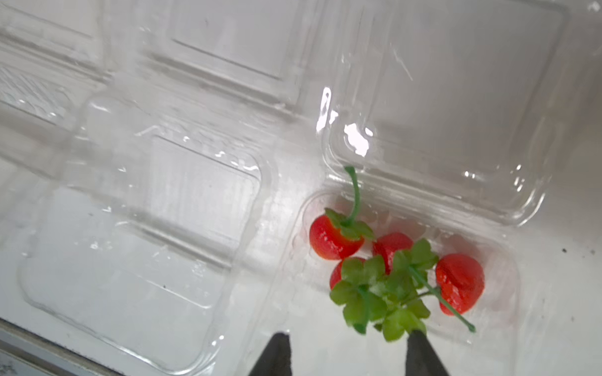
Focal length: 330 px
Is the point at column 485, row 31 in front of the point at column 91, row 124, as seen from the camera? Yes.
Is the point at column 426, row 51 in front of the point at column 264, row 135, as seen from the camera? Yes.
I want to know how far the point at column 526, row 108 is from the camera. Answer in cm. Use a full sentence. Along the camera's viewing axis, the point at column 526, row 108 is 14.1 centimetres out.
